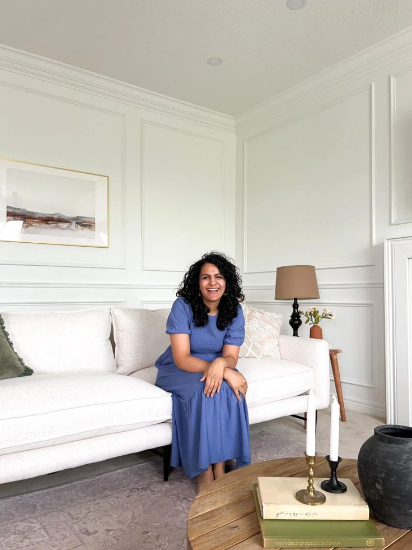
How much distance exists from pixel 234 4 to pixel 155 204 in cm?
187

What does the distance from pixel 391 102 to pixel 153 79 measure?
79.9 inches

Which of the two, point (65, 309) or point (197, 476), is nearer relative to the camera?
point (197, 476)

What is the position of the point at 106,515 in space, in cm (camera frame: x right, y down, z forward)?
(-41, 99, 178)

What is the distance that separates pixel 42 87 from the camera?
141 inches

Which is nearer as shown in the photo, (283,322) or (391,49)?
(391,49)

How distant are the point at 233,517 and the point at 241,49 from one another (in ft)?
10.9

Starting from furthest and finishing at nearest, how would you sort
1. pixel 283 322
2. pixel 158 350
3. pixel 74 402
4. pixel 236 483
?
pixel 283 322, pixel 158 350, pixel 74 402, pixel 236 483

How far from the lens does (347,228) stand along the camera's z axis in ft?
11.7

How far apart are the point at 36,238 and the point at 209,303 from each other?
6.25 feet

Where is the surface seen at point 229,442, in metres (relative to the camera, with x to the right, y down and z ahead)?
(0.11, 0.78, 2.01)

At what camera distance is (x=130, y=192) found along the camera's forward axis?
13.3ft

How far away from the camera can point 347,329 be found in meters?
3.52

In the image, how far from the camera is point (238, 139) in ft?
15.6

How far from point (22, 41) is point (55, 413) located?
2885mm

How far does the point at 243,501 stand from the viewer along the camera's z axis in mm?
1195

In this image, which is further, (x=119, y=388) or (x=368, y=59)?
(x=368, y=59)

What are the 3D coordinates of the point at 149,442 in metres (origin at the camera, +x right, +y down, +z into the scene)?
(-0.28, 0.81, 2.10)

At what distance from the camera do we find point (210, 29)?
3.16 m

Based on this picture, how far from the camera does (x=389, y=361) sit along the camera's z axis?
3.03 m

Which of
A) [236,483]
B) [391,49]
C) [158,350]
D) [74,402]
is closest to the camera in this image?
[236,483]

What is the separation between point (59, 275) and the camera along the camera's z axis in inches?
142

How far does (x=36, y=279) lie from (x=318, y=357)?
7.48ft
